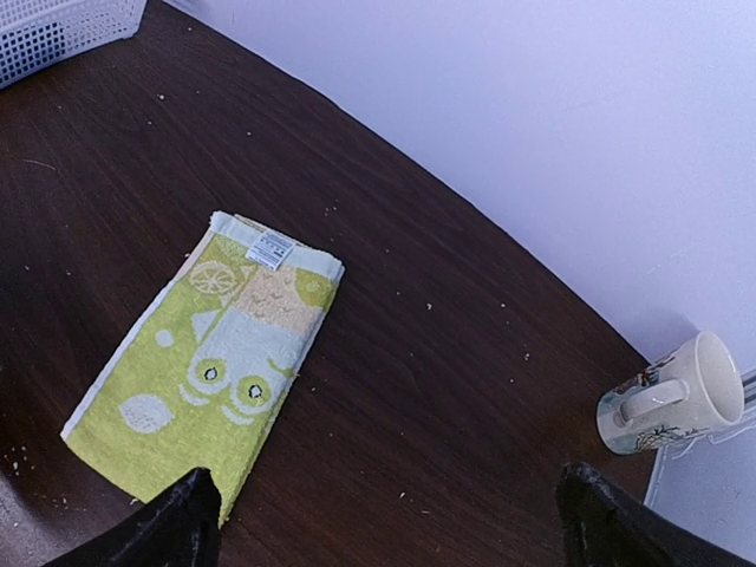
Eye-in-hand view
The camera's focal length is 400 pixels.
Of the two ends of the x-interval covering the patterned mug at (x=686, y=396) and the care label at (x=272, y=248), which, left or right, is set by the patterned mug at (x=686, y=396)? right
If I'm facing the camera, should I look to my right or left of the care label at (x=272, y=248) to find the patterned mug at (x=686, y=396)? left
